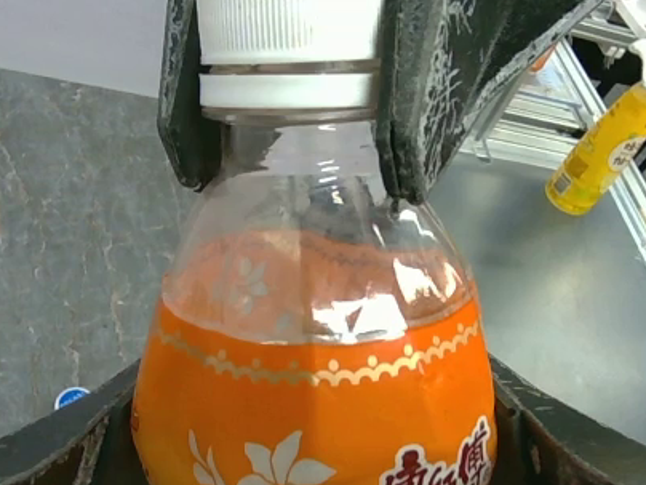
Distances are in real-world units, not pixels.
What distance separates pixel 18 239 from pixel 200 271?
55.5cm

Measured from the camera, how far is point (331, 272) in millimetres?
84

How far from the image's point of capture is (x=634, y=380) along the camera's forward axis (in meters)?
0.690

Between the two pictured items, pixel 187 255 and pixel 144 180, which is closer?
pixel 187 255

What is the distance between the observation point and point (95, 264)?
1.913 feet

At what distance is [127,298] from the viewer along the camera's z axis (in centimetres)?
56.9

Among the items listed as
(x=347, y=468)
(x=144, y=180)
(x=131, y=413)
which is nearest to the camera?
(x=347, y=468)

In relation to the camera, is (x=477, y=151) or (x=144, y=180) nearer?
(x=144, y=180)

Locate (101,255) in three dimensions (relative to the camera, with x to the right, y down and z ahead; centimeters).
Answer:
(-20.9, 1.2, 59.2)

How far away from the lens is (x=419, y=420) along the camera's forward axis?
0.082 meters

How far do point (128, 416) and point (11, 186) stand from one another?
59.3 cm

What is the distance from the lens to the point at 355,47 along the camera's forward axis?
8.4 centimetres

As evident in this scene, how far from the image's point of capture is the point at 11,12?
0.713m

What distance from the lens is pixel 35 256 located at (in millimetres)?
569

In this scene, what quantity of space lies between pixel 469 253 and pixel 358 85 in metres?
0.685

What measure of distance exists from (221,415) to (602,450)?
51 mm

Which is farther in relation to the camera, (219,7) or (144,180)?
(144,180)

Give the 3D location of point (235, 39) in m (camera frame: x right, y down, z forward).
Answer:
(-0.012, -0.027, 0.084)

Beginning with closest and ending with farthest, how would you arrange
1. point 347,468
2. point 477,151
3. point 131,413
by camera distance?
1. point 347,468
2. point 131,413
3. point 477,151

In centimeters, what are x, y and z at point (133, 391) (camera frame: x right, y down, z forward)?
(-3.1, 2.5, 10.3)

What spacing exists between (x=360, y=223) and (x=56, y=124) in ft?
2.232

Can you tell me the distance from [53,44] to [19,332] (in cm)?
38.8

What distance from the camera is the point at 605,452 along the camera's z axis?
0.080 m
